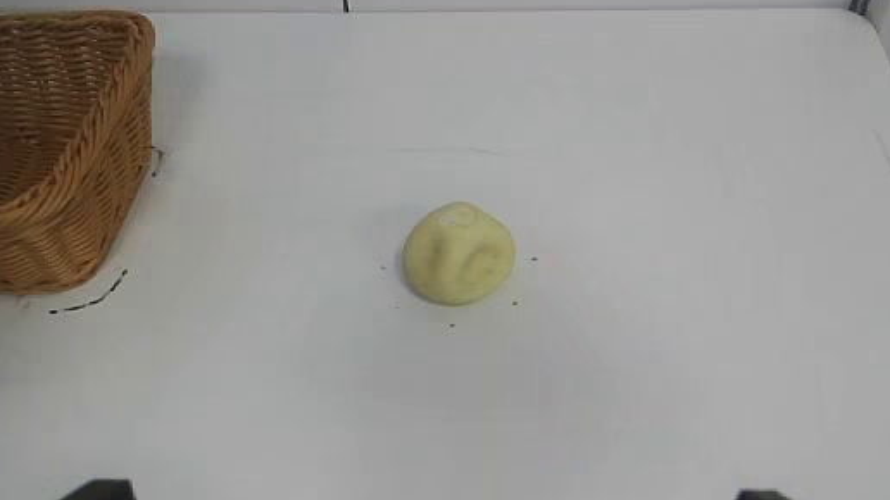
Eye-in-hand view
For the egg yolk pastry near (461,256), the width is 6 centimetres.
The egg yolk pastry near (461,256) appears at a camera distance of 47 centimetres.
